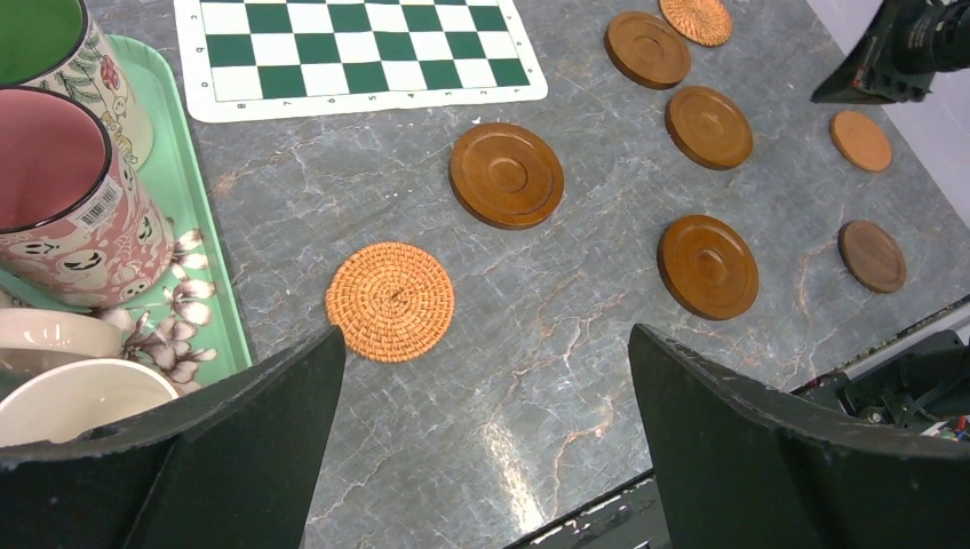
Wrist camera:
From the image, the width of the wooden coaster near (507,168) is estimated at 4.3 inches.
When the woven coaster near (692,23) and the wooden coaster near (507,168) are compared by camera distance, the farther is the woven coaster.
The camera depth at the tray is 13.4 inches.
